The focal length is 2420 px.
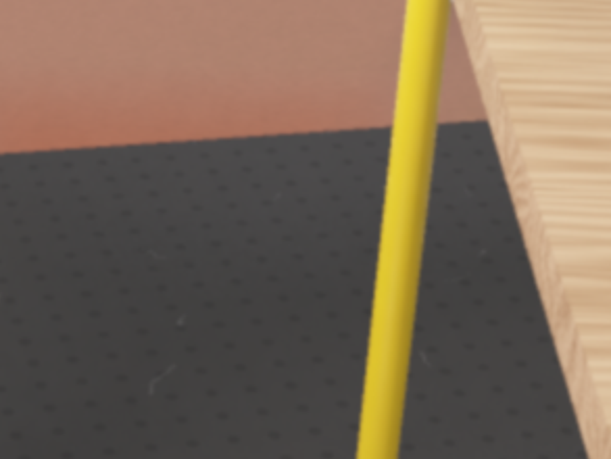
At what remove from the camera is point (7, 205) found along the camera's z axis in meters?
1.10

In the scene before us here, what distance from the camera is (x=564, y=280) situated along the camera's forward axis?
437 millimetres

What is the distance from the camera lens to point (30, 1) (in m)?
1.67

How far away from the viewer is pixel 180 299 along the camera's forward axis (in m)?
1.04

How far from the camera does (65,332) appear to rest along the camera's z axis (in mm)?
1010
